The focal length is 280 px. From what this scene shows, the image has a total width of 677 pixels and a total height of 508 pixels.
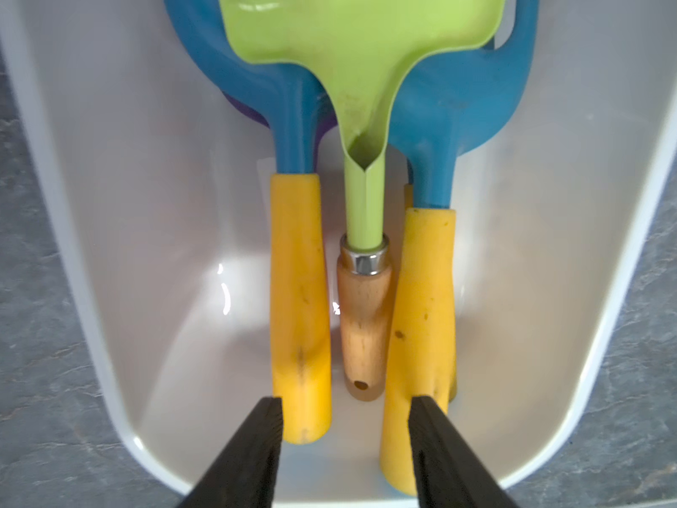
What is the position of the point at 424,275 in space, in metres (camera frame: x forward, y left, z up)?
(0.098, -0.030, -0.007)

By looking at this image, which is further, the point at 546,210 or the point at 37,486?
the point at 37,486

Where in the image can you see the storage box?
(106, 220)

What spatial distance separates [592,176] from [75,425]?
293 millimetres

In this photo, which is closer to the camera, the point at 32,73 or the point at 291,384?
the point at 32,73

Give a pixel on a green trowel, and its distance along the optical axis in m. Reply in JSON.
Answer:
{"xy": [364, 132], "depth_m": 0.085}

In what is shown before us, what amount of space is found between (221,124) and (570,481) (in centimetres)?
32.0

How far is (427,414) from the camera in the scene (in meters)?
0.082

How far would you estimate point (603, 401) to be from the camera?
18.9cm

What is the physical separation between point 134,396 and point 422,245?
0.109 m

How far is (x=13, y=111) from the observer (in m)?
0.125

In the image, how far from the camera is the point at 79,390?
0.173m

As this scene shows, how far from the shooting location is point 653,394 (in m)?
0.189

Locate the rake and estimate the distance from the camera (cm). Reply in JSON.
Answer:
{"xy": [424, 307], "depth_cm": 9.9}

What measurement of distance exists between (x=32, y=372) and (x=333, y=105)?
0.222 meters

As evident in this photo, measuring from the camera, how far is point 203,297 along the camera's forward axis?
0.142m

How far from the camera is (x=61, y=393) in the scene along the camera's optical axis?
17.4 centimetres

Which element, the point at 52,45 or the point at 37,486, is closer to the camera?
the point at 52,45

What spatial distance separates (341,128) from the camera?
85mm

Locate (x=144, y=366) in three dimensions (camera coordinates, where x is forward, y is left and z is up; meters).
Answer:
(0.102, 0.069, -0.038)
